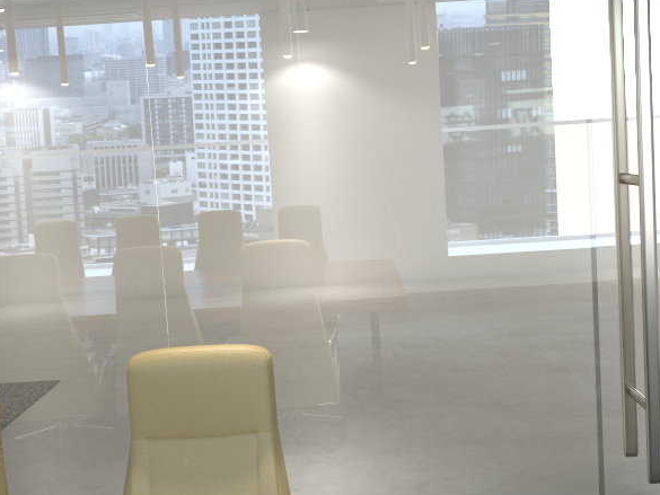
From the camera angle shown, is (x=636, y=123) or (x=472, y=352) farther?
(x=472, y=352)

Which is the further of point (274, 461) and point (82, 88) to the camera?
point (82, 88)

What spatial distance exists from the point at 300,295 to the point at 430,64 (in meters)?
1.21

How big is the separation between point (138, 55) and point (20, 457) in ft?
6.43

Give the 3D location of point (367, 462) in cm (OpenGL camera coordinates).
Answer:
(18, -102, -471)

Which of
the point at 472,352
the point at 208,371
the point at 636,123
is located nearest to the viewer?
the point at 208,371

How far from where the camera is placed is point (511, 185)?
4564 mm

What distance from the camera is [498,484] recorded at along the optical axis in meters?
4.71

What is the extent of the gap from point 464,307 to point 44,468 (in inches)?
83.3

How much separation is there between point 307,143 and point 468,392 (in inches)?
54.3

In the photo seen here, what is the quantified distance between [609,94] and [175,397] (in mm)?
2625

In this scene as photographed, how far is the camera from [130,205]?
4601mm

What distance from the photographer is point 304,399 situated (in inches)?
184

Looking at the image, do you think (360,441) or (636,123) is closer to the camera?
(636,123)

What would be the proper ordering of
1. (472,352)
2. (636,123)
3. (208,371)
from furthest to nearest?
1. (472,352)
2. (636,123)
3. (208,371)

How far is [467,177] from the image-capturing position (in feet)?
15.0

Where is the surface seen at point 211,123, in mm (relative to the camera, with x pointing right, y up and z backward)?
(-539, 565, -4559)

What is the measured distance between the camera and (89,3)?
14.8 feet

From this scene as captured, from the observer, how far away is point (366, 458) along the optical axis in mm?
4709

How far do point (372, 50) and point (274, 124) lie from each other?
56 centimetres

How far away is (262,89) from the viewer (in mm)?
4539

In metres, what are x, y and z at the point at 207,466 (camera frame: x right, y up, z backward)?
(-0.36, -0.64, -2.94)

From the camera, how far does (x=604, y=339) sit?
4671 mm
